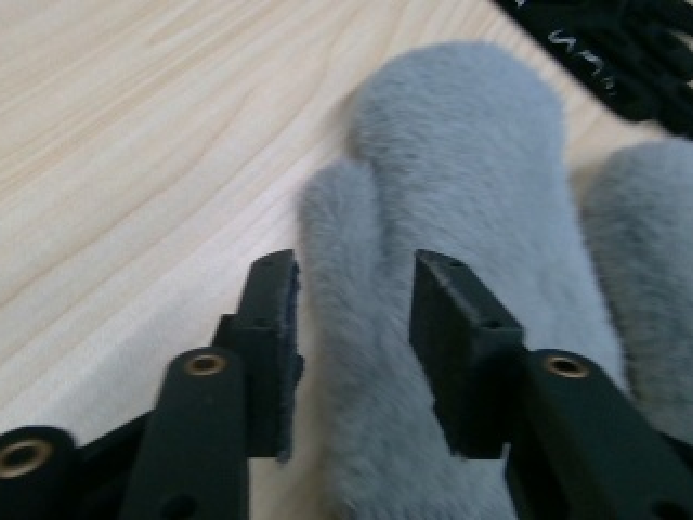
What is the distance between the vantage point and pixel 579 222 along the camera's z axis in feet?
0.662

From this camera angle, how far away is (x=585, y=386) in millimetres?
68

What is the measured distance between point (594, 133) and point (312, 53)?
0.139 meters

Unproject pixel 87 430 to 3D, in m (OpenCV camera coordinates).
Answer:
(-0.072, 0.047, 0.125)

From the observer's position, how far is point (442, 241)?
0.160 meters

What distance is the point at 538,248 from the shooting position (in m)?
0.167

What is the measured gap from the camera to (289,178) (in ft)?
0.584

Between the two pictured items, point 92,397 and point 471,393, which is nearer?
point 471,393

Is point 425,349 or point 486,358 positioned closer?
point 486,358

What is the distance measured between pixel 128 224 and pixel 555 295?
0.145 meters

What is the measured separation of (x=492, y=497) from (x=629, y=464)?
0.219 ft

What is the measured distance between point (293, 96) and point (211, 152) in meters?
0.046

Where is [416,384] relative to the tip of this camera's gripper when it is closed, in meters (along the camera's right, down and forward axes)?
(0.017, 0.027, 0.016)

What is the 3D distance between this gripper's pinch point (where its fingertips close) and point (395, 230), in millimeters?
56

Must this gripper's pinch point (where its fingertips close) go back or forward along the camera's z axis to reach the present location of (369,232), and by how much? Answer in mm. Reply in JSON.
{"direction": "forward", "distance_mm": 53}

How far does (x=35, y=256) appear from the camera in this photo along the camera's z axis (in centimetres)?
14.2

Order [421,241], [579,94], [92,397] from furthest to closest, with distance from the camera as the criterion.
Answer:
[579,94], [421,241], [92,397]

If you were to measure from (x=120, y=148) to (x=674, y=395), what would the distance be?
0.202 metres

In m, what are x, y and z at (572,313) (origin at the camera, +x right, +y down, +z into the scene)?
(0.074, 0.017, 0.160)

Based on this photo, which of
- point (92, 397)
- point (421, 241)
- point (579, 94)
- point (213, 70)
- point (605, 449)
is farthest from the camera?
point (579, 94)

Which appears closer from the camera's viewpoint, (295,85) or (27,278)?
(27,278)

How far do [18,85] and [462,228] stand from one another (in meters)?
0.172

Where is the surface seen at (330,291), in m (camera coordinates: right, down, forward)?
(-0.006, 0.010, 0.155)

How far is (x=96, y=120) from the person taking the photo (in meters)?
0.168

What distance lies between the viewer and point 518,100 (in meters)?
0.192

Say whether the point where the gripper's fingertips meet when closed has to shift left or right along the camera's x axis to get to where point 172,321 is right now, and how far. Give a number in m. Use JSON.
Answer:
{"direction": "left", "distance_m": 0.057}

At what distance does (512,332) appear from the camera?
0.076 m
